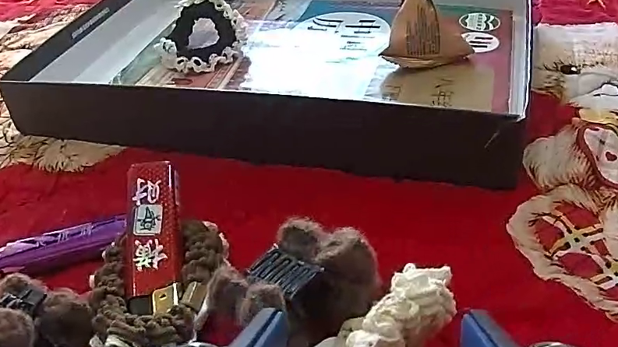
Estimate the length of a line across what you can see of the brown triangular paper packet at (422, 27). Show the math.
Real span ≈ 4.8 cm
Endpoints: (394, 18), (467, 42)
Span in pixels = √((467 − 394)² + (42 − 18)²) = 77 px
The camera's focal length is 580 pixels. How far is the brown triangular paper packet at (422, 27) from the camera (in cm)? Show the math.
Depth = focal length × real span ÷ span in pixels = 580 × 4.8 ÷ 77 = 36.2 cm
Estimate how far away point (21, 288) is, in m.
0.191
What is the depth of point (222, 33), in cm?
38.0
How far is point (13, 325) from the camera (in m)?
0.166
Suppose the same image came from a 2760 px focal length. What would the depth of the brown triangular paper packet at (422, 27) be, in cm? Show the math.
Depth = focal length × real span ÷ span in pixels = 2760 × 4.8 ÷ 77 = 172.1 cm
